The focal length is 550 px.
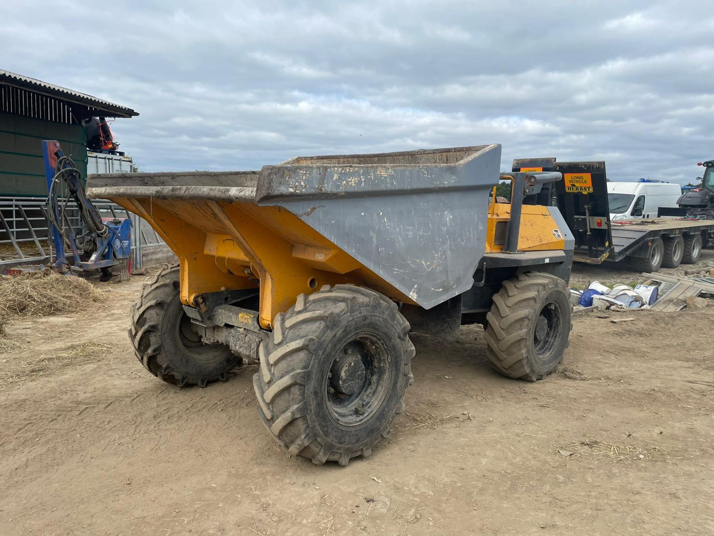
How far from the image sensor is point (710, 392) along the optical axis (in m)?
4.84

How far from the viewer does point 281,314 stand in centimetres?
331

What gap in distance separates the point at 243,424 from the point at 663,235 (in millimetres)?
12760

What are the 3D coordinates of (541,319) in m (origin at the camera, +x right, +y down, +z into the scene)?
(1.71, 0.48, 5.10)

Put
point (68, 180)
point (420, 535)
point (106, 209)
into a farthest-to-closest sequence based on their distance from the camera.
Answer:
point (106, 209)
point (68, 180)
point (420, 535)

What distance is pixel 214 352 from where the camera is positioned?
4770 millimetres

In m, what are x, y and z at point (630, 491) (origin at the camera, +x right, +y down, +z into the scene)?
(1.55, 1.26, 3.10)

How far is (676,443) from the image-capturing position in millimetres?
3742

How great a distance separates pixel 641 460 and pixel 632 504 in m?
0.62

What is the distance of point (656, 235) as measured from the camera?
1270 centimetres

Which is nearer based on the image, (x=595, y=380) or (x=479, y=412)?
(x=479, y=412)

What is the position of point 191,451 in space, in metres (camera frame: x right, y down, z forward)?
(-1.09, 1.21, 3.61)

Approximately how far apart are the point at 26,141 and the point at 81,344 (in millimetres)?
10280

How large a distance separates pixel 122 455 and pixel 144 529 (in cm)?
96

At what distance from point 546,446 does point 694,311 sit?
604 cm

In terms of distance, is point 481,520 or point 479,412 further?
point 479,412

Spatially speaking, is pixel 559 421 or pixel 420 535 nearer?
pixel 420 535

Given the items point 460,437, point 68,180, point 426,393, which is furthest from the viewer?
point 68,180

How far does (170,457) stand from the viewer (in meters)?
3.54

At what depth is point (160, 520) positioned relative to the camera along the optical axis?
2.82 metres

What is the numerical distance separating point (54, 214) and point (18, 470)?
7268 mm

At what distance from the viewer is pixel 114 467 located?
3.41 meters

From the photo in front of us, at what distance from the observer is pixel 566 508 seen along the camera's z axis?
116 inches
